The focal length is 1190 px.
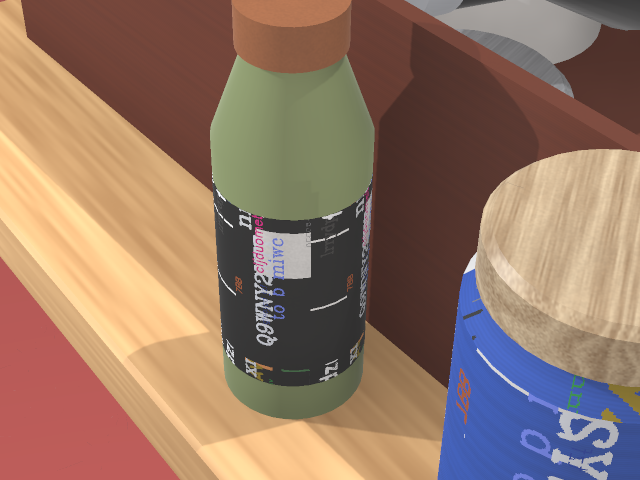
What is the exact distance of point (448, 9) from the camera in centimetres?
38.6

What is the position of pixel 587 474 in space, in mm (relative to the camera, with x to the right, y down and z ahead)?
(51, 44, 225)

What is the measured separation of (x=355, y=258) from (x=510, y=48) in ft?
0.531

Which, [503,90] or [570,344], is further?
[503,90]

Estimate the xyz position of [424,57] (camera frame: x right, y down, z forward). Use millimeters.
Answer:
(28, -49, 317)

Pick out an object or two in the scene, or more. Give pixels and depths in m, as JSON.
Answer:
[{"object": "bottle", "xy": [292, 208], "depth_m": 0.313}]

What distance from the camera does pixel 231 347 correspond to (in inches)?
14.18

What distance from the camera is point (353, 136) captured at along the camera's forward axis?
1.019 ft

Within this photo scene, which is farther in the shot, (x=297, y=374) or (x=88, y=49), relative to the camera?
(x=88, y=49)

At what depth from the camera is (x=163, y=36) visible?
43.1cm

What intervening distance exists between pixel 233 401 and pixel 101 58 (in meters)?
0.177

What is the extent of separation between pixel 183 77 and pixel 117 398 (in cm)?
11.8

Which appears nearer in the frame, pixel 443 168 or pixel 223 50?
pixel 443 168

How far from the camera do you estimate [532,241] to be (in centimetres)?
22.1

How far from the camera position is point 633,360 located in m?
0.207

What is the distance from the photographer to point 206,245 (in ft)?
1.407

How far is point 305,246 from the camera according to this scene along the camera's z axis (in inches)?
12.66

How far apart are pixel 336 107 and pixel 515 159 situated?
48 millimetres
